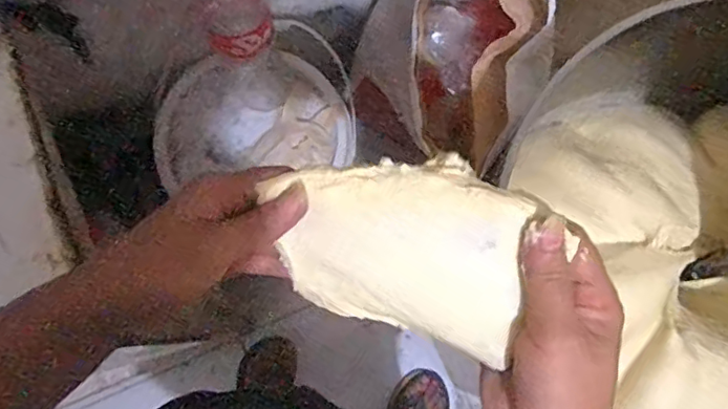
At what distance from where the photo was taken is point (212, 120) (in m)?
1.002

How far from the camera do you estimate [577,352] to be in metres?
0.276

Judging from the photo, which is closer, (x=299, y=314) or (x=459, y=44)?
(x=459, y=44)

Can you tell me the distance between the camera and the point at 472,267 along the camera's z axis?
306 mm

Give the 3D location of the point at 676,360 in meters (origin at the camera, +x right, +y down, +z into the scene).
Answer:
(0.309, 0.154, 0.588)

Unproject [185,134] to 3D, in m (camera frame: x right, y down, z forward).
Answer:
(-0.301, -0.117, 1.000)

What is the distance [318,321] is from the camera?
1305 mm

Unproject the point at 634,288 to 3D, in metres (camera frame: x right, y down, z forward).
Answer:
(0.279, 0.087, 0.614)

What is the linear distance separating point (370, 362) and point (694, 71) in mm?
845

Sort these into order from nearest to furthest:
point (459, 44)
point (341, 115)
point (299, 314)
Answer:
point (459, 44) → point (341, 115) → point (299, 314)

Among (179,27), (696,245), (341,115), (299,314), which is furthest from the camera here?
(299,314)

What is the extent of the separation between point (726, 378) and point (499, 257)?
18.02 inches

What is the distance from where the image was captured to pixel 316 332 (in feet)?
4.269

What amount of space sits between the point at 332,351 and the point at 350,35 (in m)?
0.665

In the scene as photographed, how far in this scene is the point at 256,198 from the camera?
0.325 metres

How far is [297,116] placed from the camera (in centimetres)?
98.1

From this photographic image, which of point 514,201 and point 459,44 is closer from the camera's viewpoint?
point 514,201

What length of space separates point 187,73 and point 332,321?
62.2cm

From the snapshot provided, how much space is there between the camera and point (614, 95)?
0.761 meters

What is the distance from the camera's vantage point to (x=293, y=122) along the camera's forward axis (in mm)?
986

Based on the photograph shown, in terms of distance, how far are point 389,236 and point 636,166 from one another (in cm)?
44.1

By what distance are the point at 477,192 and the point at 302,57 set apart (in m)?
0.712

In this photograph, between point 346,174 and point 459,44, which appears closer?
point 346,174
